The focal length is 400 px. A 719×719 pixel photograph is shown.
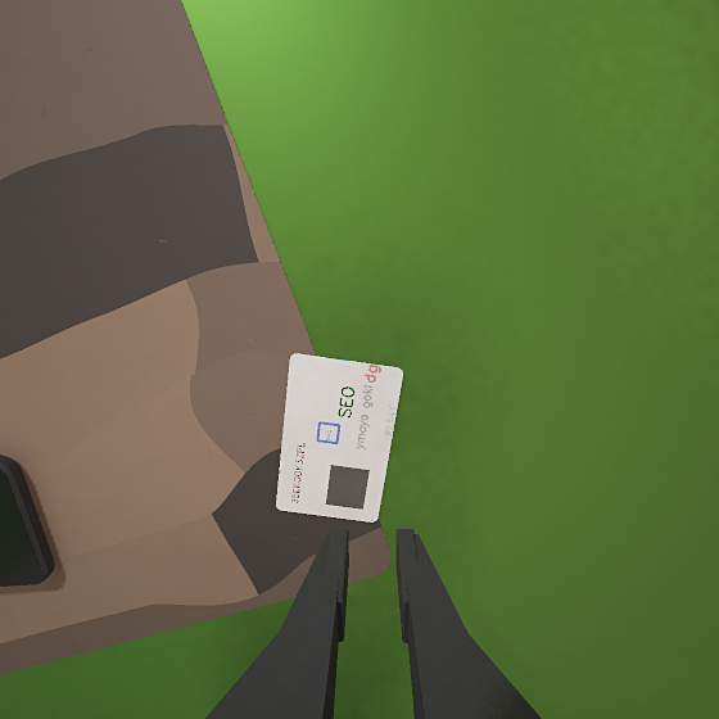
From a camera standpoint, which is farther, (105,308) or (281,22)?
(105,308)

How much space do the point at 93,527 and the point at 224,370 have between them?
0.392 feet

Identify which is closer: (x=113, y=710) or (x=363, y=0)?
(x=363, y=0)

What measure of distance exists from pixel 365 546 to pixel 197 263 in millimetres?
167

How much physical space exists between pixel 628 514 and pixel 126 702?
0.321m

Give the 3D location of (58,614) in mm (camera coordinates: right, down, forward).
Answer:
(-176, 149, 234)

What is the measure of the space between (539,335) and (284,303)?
11.9 cm

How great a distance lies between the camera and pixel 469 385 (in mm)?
192

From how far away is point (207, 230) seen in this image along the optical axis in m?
0.175

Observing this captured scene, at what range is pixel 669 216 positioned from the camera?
170mm

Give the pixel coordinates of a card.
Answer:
(337, 437)

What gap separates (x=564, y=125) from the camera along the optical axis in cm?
16.2

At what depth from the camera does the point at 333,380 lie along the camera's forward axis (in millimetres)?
191

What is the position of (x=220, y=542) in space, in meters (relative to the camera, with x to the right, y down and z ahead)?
(-0.076, 0.100, 0.218)

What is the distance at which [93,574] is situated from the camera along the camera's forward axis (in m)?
0.225

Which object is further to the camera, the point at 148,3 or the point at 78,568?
the point at 78,568

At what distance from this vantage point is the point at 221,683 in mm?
246

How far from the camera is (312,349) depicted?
0.617 feet
